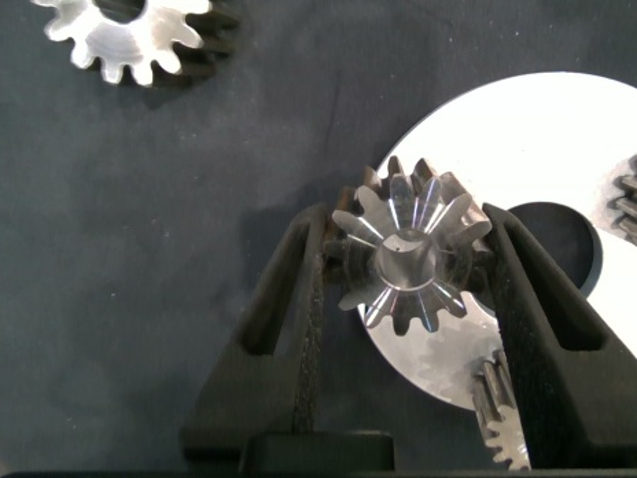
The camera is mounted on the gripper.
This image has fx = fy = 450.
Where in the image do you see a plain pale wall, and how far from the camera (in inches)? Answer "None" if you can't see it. None
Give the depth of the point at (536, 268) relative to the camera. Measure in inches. 3.6 in
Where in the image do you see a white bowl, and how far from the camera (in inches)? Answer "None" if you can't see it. None
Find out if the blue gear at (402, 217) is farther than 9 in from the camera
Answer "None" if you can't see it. None
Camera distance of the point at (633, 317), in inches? 6.2 in
